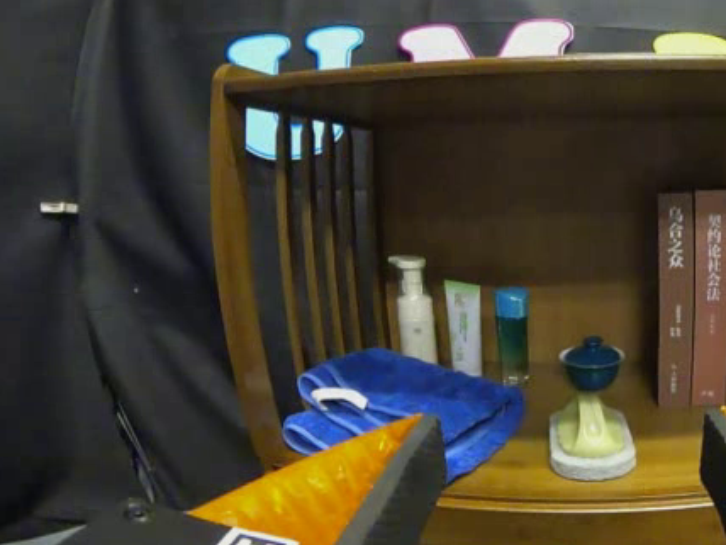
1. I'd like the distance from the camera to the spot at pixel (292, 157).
54.6 centimetres
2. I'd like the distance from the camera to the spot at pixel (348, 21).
106.3 centimetres
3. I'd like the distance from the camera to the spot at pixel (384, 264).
76.5 centimetres
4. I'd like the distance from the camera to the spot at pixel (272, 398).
49.7 centimetres
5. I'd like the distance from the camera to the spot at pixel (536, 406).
58.3 centimetres
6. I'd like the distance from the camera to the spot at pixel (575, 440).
43.8 centimetres
